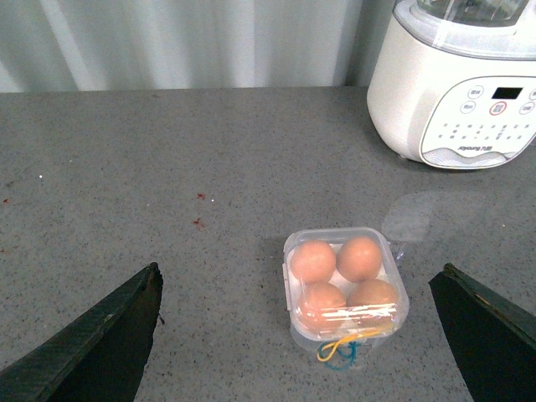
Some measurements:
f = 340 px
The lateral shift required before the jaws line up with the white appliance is twenty centimetres right.
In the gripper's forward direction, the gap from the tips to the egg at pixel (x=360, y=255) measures sixteen centimetres.
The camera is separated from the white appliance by thirty-eight centimetres.
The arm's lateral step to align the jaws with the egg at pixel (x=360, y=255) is eight centimetres right.
